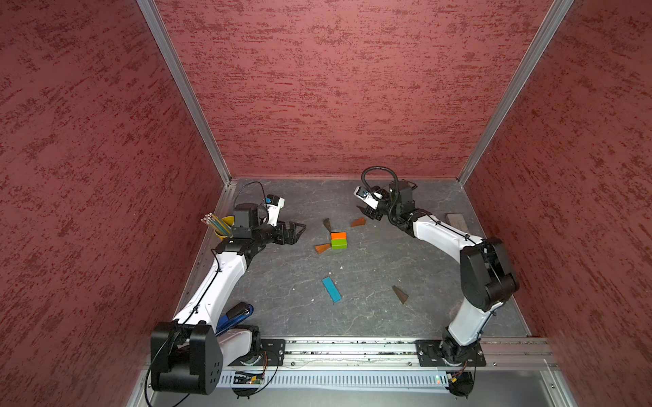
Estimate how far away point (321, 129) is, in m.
1.035
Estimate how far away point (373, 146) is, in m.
1.101
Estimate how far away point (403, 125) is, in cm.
102.6
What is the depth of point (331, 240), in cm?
97.9
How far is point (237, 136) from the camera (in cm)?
107.9
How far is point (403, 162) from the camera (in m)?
1.179
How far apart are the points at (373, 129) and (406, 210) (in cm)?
44.9
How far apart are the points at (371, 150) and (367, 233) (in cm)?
37.8
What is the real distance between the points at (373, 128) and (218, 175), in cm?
77.7
